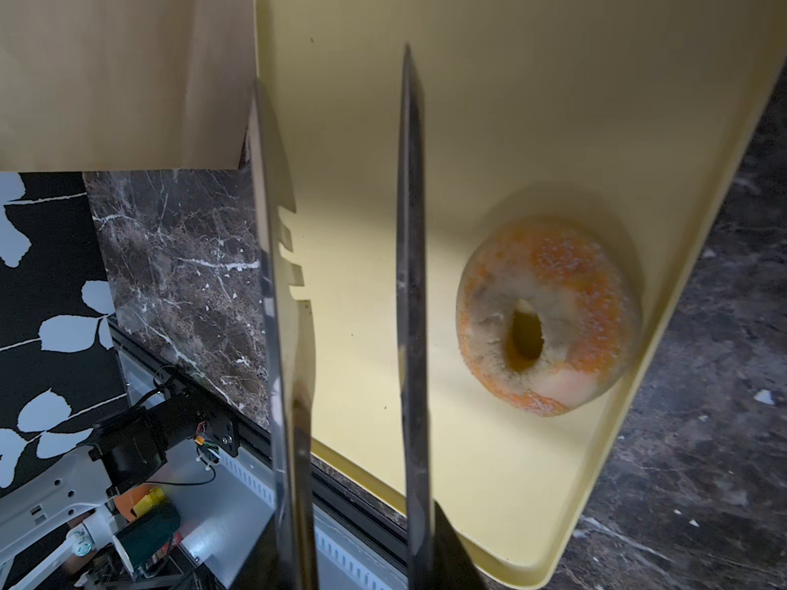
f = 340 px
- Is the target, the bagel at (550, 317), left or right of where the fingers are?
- right
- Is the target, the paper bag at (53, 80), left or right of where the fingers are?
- left
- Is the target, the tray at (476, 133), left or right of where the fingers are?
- right
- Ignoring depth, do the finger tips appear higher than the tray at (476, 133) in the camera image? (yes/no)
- no
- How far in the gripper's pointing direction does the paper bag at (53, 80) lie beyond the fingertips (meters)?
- 0.17 meters
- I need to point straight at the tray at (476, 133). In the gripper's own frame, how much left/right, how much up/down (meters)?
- 0.07 meters right, 0.09 meters up
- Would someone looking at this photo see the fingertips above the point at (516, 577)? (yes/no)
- yes
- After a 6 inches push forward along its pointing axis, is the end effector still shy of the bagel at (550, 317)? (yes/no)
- no
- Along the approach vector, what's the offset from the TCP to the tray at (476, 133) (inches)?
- 6 inches
